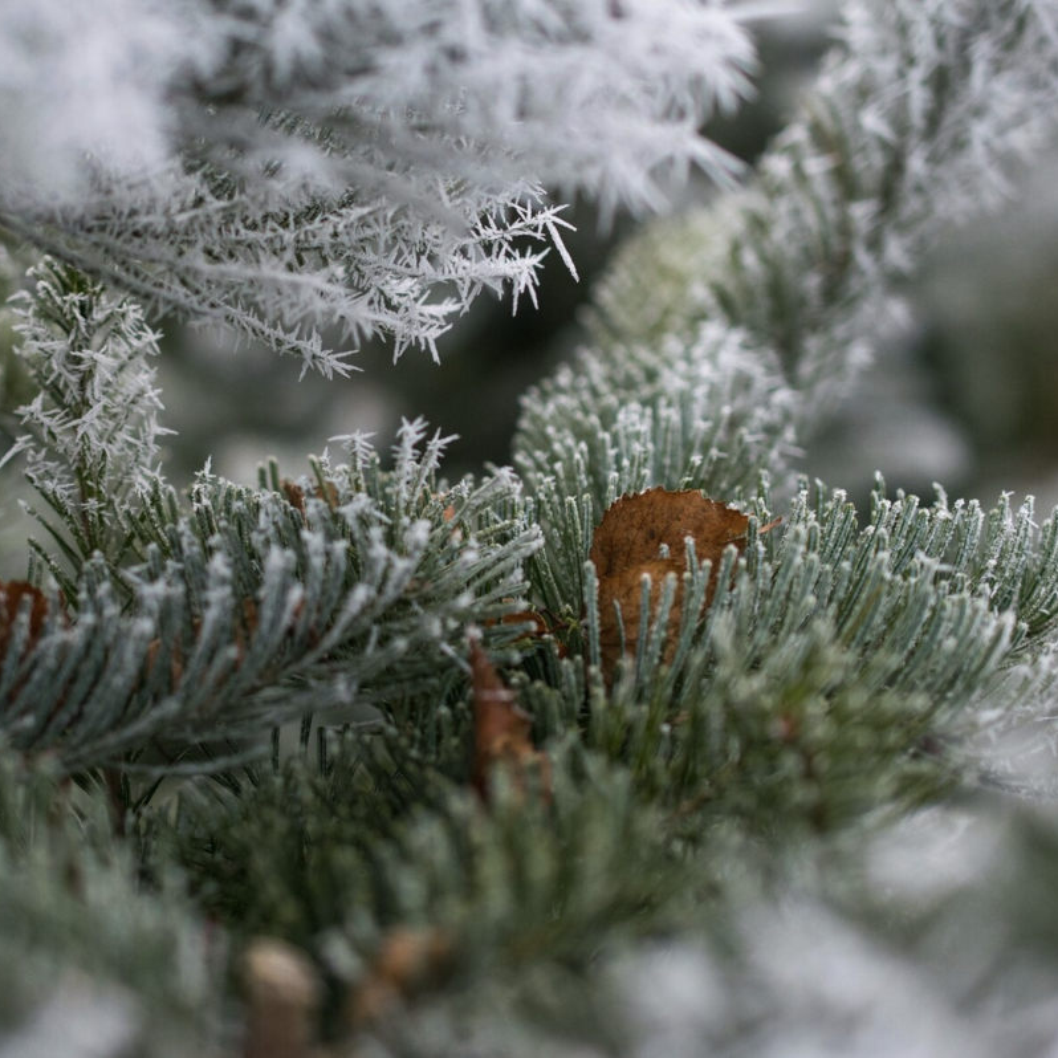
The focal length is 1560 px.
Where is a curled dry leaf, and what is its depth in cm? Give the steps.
Position in the image: (654, 558)
Edge pixels: (603, 676), (699, 492)
Size in pixels = sqrt((699 - 603)**2 + (676 - 492)**2) = 208 px
True size ~ 3.7 cm
Depth = focal length * true size / size in pixels = 1560 * 3.7 / 208 = 27.8 cm
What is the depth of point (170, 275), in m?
0.26
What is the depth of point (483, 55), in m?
0.22
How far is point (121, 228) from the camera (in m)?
0.25
